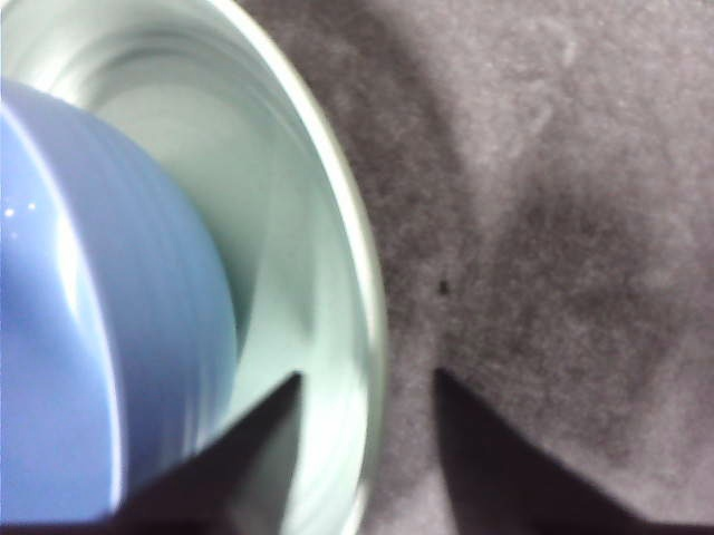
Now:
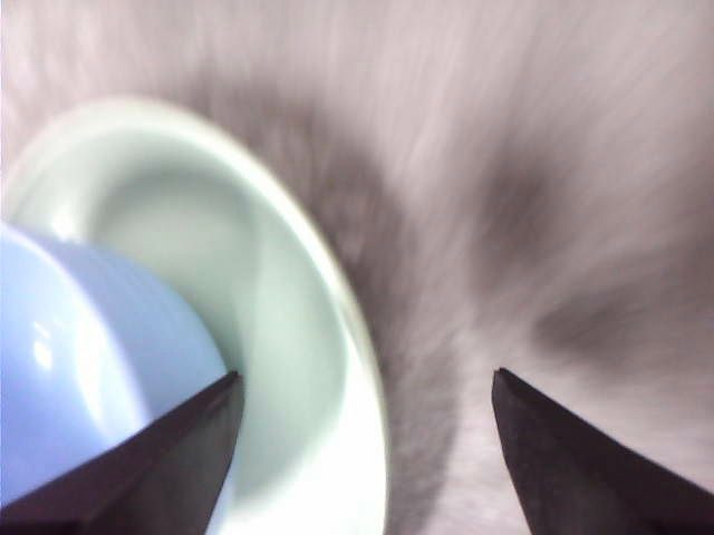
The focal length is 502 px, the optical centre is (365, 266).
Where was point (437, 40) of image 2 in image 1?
out of view
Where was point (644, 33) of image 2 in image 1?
out of view
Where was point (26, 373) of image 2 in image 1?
out of view
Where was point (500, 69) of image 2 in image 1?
out of view
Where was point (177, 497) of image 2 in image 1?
on the gripper
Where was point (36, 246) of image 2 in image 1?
out of view
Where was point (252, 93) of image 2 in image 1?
out of view
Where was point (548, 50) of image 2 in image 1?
out of view
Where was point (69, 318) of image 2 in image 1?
out of view
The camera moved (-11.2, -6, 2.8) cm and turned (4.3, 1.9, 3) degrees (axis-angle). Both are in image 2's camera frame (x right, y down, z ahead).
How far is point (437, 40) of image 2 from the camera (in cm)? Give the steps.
Match in image 1: out of view, so can't triangulate
Depth by eye ~ 13.3 cm
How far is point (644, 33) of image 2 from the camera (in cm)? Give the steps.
Match in image 1: out of view, so can't triangulate
Depth by eye ~ 11.1 cm
